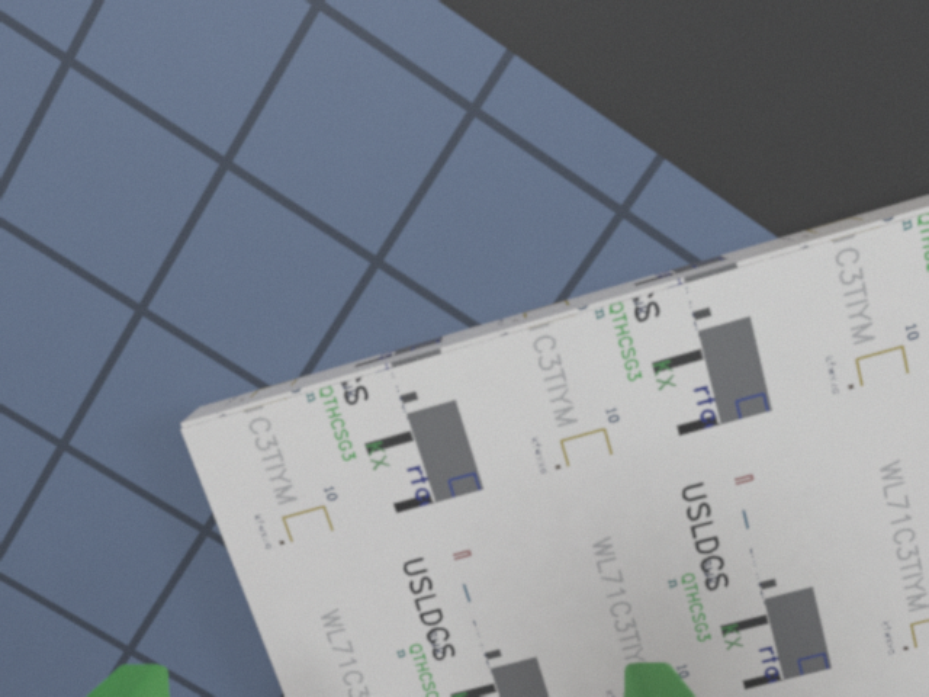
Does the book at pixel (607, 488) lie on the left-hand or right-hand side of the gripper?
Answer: Right.
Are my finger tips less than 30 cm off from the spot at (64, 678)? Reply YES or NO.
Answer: YES.
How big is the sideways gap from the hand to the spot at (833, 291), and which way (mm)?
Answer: Right: 81 mm.
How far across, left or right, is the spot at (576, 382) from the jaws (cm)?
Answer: Right: 3.2 cm.
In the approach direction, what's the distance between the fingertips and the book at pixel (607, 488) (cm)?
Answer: 5.8 cm.
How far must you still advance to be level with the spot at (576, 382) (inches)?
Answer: 2.3 in.
